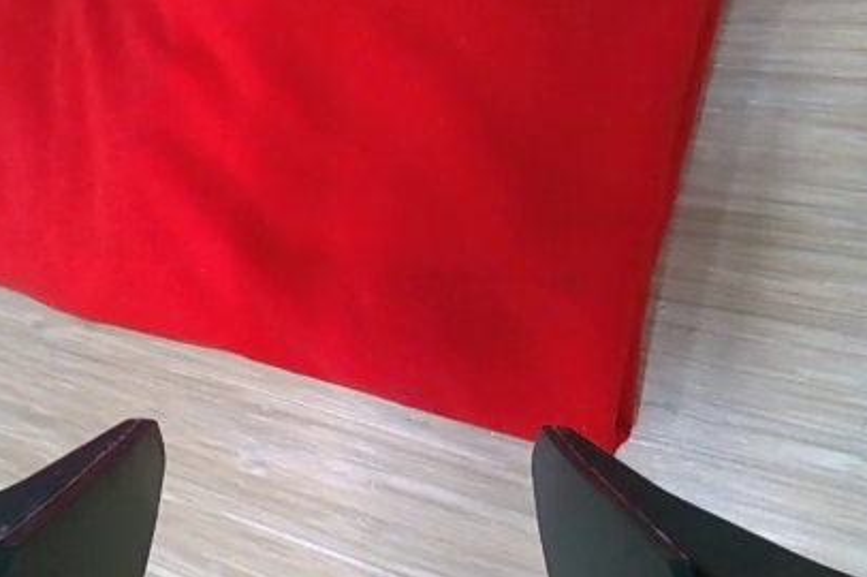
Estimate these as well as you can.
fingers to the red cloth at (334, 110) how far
0.112 m
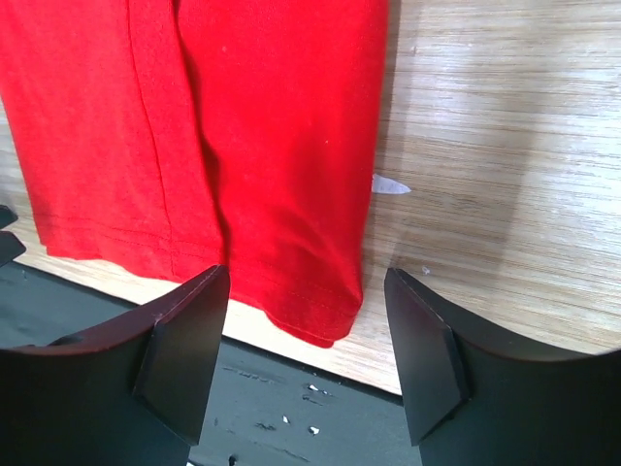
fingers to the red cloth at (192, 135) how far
0.076 m
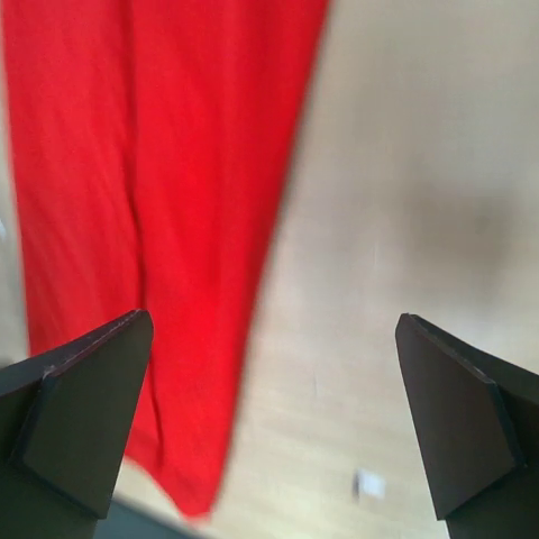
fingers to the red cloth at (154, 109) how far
0.163 m
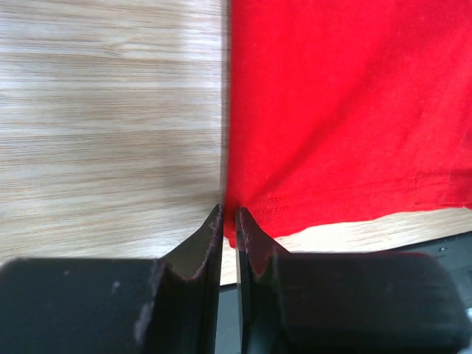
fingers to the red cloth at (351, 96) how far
0.085 m
